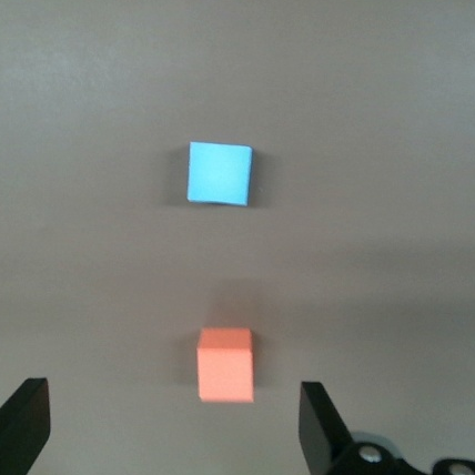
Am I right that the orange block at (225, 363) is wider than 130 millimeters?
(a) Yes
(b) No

b

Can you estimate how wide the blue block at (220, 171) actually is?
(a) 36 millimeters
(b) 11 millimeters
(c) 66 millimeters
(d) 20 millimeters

c

